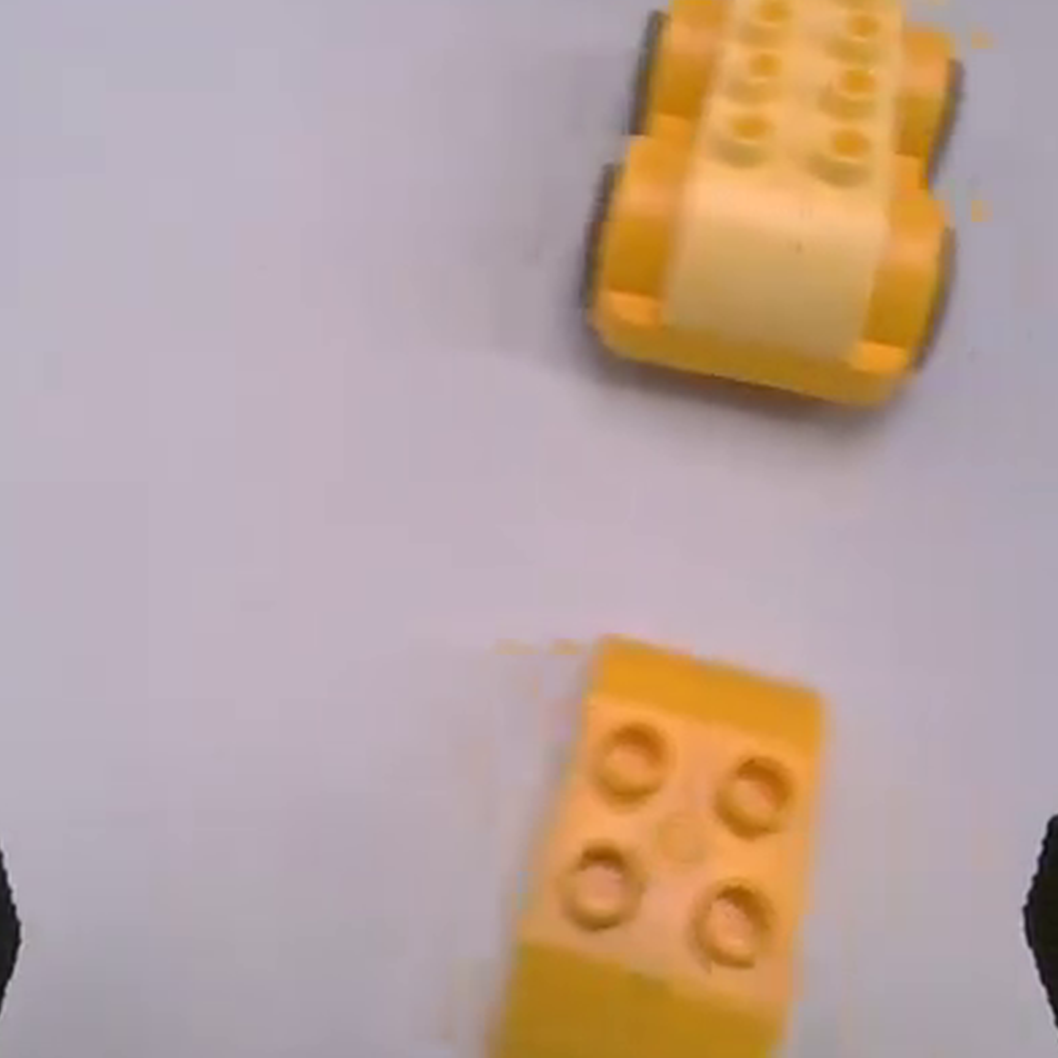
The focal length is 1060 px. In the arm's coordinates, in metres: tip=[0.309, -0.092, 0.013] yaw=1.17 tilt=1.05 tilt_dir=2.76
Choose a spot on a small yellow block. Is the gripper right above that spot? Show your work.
Small yellow block: pixel (648, 989)
Spot straight below the gripper: (536, 954)
Error right in the image ~ 0.012 m
Error up in the image ~ -0.003 m
Image right, in the arm's axes = (cos(yaw), sin(yaw)) = (cos(1.17), sin(1.17)) = (0.390, 0.921)
Image up, in the arm's axes = (-sin(yaw), cos(yaw)) = (-0.921, 0.390)
Move = error right * image right + error up * image up = 0.012 * (0.390, 0.921) + (-0.003) * (-0.921, 0.390) = (0.007, 0.010) m
Goal = tip + move = (0.309, -0.092) + (0.007, 0.010) = (0.316, -0.082) m
Distance to move = sqrt(0.007**2 + 0.010**2) = 0.012 m
Lined up (within 0.02 m)? 0.012 < 0.02, so yes
